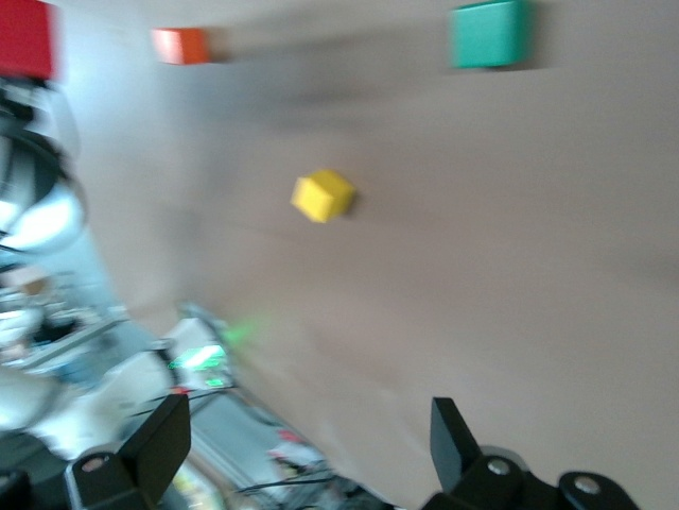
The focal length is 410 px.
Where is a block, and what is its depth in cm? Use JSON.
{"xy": [324, 196], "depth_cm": 54.4}
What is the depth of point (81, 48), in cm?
91.4
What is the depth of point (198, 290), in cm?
104.2
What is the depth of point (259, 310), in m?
0.89
